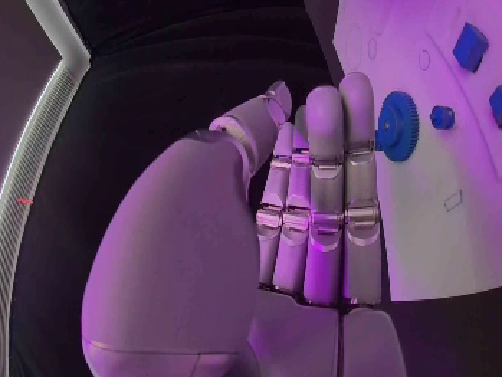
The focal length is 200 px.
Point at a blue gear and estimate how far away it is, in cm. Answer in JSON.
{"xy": [397, 123], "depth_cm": 15.4}
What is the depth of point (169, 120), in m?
0.79
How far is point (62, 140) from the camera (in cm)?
102.3
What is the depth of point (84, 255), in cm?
73.2
